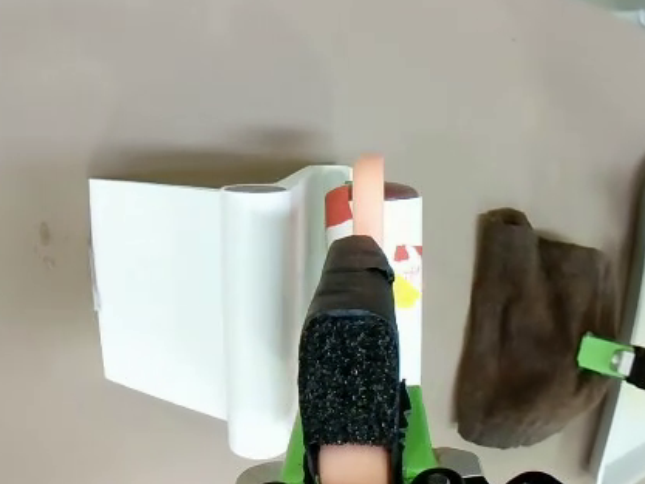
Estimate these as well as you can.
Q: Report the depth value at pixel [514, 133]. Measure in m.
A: It's about 0.36m away.
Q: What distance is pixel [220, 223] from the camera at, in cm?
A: The camera is 22cm from pixel [220, 223].
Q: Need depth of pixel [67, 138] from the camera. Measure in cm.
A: Roughly 24cm from the viewpoint.
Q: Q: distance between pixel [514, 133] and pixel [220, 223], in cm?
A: 23cm or so.
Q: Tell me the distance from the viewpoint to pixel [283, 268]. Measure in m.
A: 0.20m.
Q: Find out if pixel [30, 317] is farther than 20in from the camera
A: No
